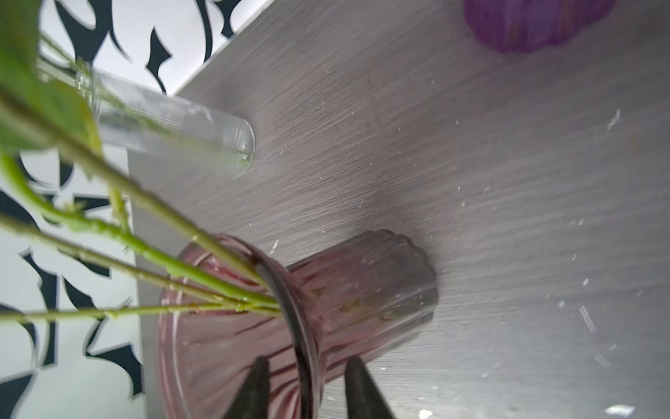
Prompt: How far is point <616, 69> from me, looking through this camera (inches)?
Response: Around 8.7 inches.

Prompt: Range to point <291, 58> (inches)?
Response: Around 15.0 inches.

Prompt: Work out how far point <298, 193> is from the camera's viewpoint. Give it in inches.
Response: Around 14.3 inches.

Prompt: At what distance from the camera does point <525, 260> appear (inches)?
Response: Around 9.4 inches.

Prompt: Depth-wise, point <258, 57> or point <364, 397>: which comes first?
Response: Point <364, 397>.

